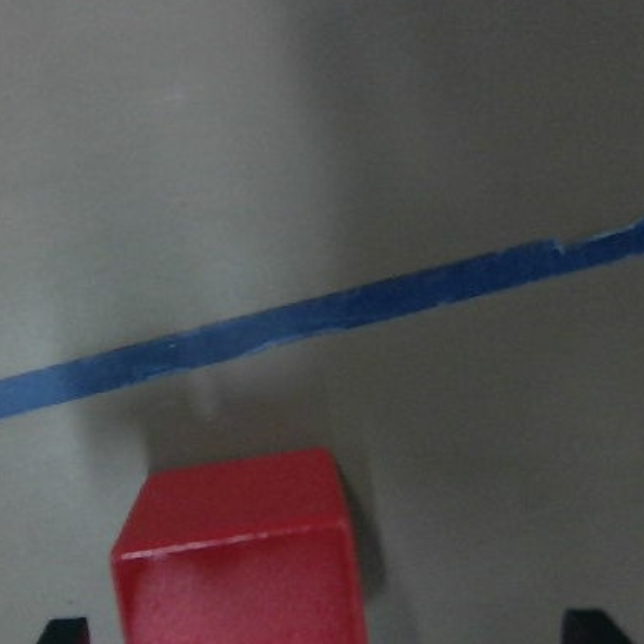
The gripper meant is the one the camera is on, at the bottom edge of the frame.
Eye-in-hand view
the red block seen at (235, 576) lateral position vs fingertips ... Left by 1.7 centimeters
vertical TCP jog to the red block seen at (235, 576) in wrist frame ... Up by 1.4 centimeters
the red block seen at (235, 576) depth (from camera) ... 15.4 centimeters
